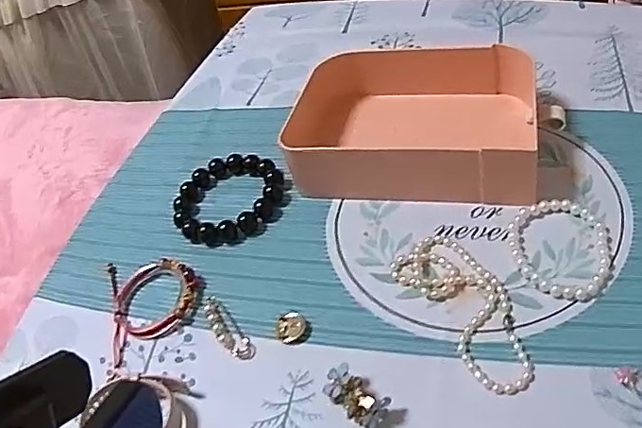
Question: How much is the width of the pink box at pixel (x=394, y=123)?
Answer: 19.1 cm.

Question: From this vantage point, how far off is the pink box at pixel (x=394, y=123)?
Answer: 46.1 cm.

